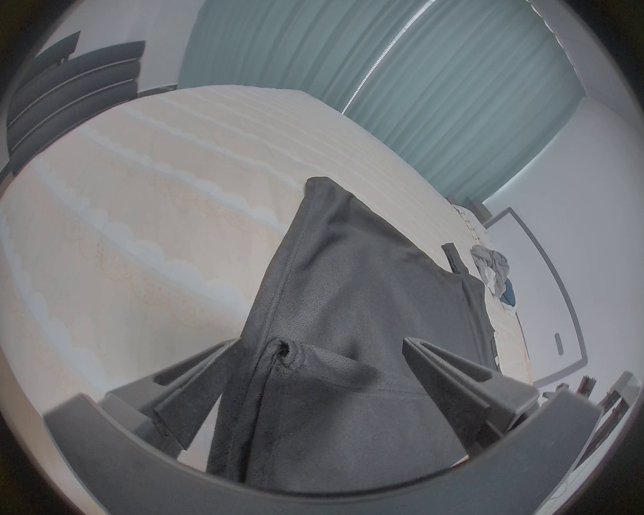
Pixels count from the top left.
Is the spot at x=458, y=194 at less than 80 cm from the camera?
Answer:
No
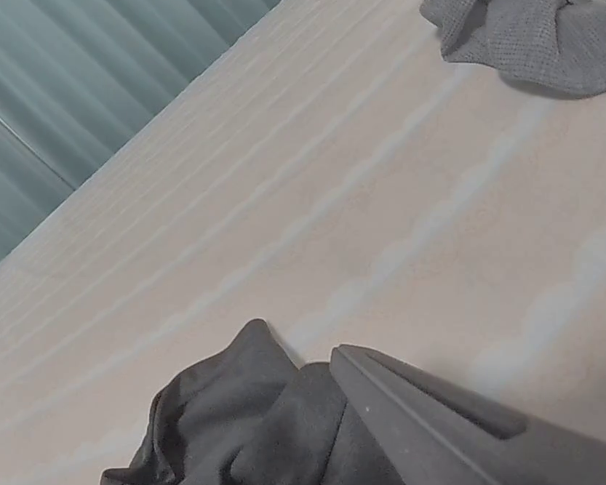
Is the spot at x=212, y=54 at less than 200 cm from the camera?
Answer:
Yes
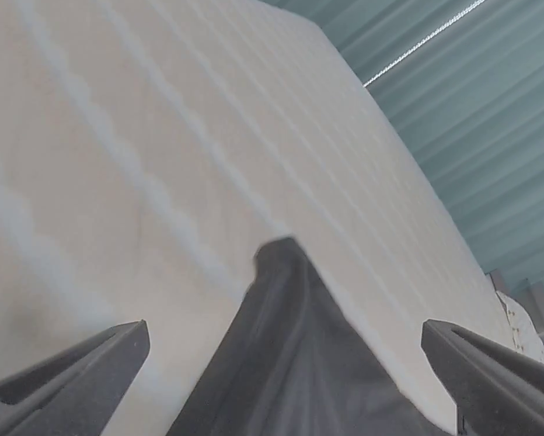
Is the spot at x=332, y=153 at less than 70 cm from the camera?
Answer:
Yes
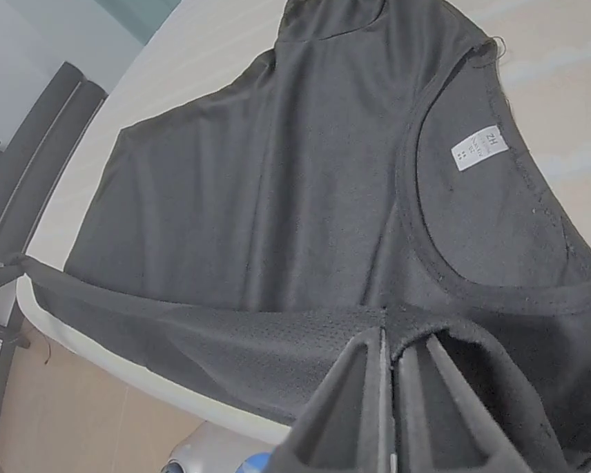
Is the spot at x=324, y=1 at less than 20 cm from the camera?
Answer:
No
